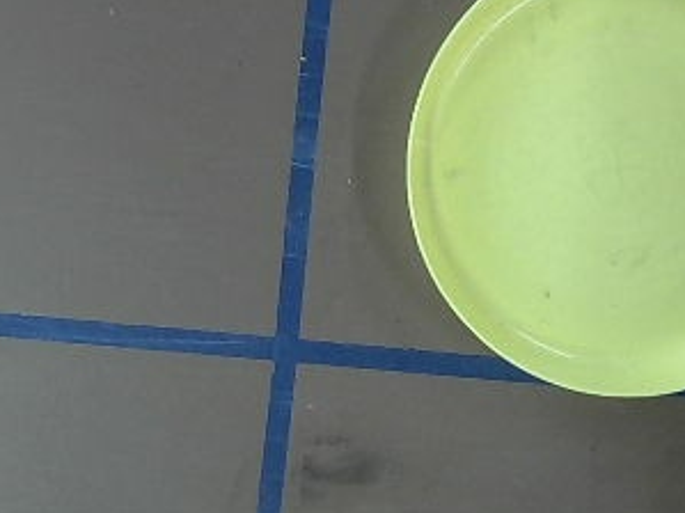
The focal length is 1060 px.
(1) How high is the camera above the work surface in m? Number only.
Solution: 0.438
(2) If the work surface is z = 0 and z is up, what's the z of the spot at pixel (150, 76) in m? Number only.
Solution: 0.000
